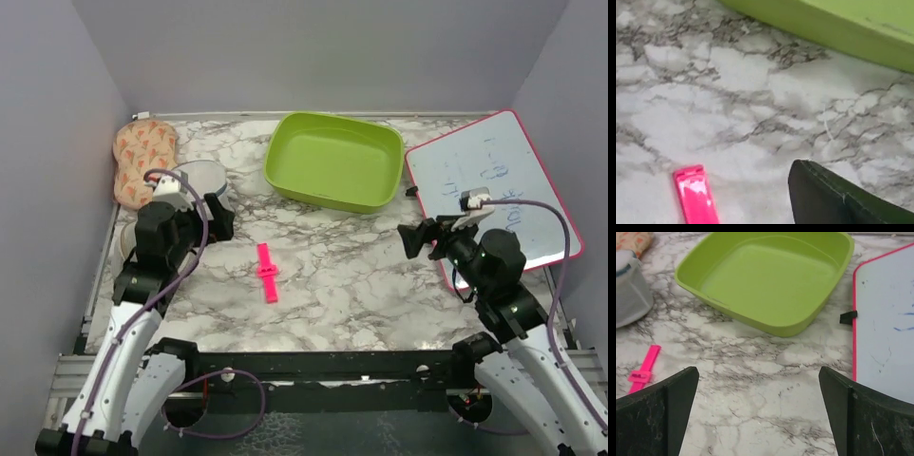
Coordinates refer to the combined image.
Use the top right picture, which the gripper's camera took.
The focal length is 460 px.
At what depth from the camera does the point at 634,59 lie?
366mm

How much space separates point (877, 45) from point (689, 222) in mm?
223

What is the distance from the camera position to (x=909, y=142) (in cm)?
48.0

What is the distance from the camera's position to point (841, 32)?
1.352ft

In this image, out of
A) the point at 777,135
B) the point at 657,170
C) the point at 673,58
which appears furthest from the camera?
the point at 777,135

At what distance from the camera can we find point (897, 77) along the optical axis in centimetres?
49.8

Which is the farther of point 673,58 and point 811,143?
point 811,143

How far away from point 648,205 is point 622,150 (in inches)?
1.82

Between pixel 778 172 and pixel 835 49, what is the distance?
14.2cm

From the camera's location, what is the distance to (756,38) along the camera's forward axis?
42.9cm

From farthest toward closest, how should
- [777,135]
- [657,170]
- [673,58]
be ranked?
[777,135] > [673,58] > [657,170]

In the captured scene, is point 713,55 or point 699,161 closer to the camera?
point 699,161

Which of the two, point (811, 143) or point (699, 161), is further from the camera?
point (811, 143)

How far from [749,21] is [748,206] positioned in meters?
0.169

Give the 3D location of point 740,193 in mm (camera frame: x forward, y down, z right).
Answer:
(378, 66, -21)

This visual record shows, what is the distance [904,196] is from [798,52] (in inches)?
6.57

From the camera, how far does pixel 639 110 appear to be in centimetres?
35.6

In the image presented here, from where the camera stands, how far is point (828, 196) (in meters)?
0.120

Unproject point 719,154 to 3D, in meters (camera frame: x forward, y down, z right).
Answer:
(0.379, 0.035, -0.038)

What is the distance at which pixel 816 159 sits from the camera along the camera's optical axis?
42.3 centimetres

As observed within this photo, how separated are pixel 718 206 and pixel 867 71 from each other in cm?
21.3

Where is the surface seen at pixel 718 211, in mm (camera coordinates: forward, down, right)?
(364, 79, -38)

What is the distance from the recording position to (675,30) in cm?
39.2
